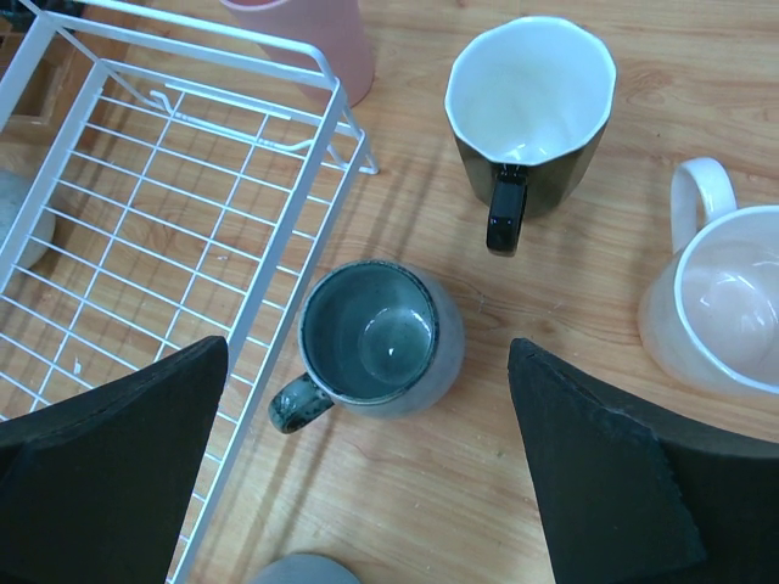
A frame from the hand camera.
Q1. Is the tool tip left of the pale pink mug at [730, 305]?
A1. Yes

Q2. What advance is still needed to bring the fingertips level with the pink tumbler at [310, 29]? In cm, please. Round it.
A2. 24 centimeters

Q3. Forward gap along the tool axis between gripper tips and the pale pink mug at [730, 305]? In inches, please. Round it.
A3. 4 inches

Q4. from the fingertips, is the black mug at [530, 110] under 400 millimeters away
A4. Yes

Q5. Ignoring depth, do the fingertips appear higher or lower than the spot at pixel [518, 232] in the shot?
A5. Lower

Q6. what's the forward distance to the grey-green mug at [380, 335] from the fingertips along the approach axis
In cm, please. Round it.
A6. 11 centimeters

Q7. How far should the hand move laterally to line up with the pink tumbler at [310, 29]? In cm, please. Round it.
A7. Left 4 centimeters

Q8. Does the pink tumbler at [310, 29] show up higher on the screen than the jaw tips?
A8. Yes

